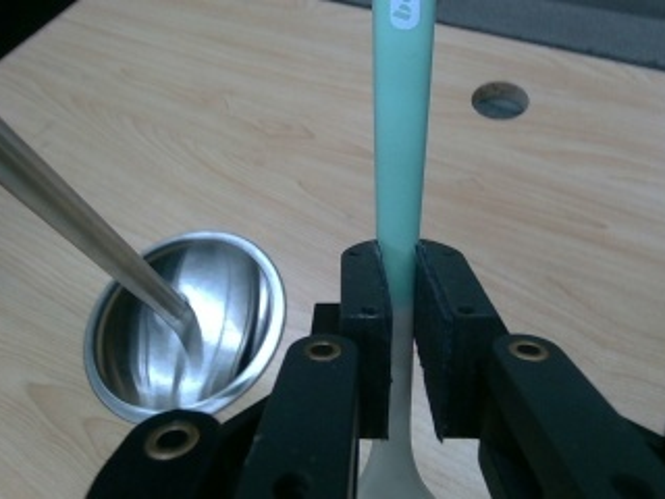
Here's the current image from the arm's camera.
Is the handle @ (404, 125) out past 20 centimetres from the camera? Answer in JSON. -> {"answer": false}
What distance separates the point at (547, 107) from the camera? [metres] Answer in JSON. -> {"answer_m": 0.382}
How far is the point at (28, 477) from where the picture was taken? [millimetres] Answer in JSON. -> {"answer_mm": 293}
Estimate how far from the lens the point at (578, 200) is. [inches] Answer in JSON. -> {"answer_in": 13.0}
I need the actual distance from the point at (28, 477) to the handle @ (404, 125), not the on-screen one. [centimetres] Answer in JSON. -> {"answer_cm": 33.5}
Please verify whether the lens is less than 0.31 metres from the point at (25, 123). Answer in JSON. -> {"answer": false}
